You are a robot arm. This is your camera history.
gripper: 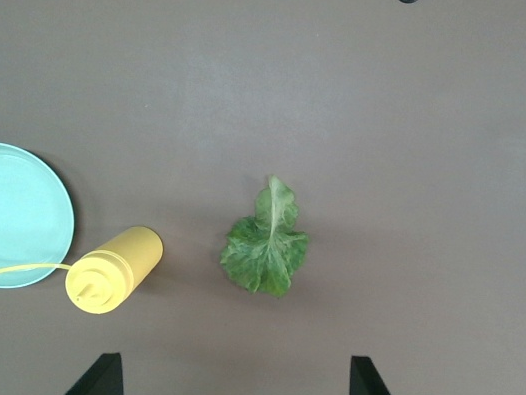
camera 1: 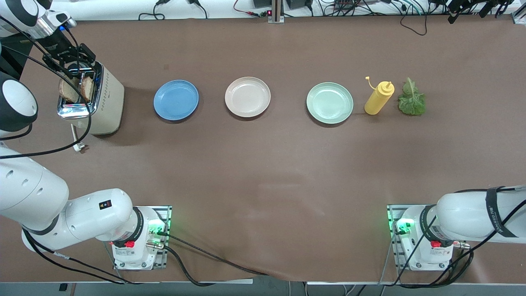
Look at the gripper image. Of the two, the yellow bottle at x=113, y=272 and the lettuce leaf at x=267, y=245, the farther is the lettuce leaf.
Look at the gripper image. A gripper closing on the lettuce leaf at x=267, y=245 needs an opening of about 10.9 centimeters.
